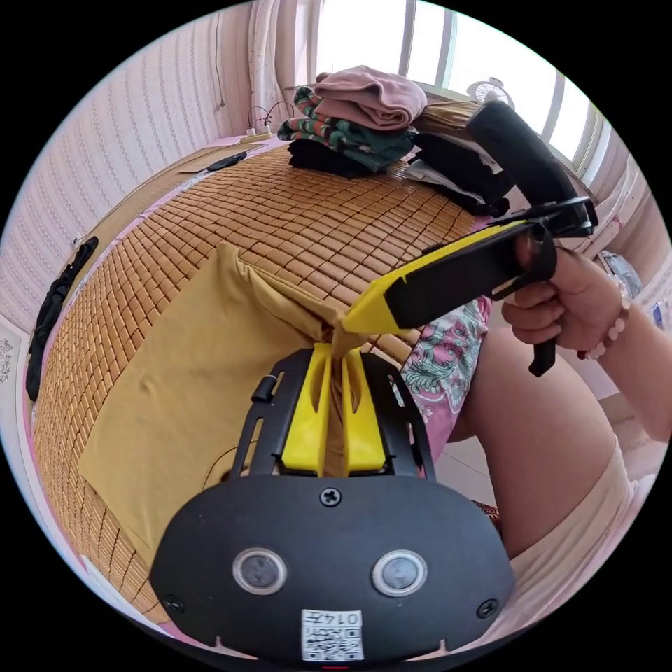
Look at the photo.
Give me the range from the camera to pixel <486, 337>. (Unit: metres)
Roughly 0.268 metres
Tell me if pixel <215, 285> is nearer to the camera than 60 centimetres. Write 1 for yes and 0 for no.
1
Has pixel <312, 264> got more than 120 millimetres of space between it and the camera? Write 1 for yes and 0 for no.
1
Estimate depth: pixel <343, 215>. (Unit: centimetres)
Roughly 33.2 centimetres
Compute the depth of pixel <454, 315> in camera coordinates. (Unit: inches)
Roughly 10.2 inches
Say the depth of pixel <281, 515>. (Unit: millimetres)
Roughly 40 millimetres
